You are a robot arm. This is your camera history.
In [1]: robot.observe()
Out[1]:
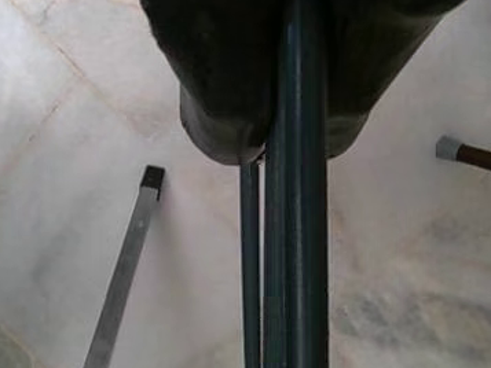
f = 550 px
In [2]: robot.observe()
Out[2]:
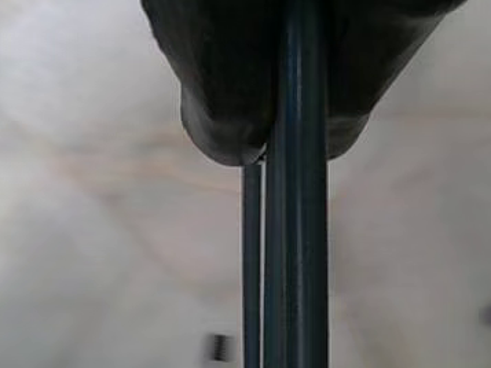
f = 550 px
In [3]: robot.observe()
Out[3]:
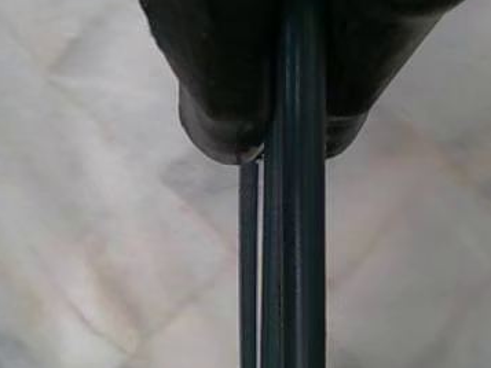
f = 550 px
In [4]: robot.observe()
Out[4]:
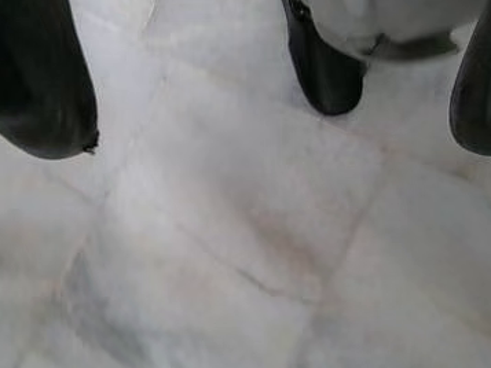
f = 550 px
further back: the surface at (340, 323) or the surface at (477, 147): the surface at (340, 323)
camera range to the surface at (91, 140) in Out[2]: 61.9 cm
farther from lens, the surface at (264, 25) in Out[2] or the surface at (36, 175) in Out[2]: the surface at (36, 175) in Out[2]
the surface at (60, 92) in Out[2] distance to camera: 61.2 cm
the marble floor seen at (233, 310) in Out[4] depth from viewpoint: 63.5 cm
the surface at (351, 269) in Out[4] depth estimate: 62.7 cm
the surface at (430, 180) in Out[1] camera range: 63.7 cm
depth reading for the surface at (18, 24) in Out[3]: 64.3 cm
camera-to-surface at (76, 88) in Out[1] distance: 62.6 cm
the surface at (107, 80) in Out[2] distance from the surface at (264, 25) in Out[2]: 57.8 cm
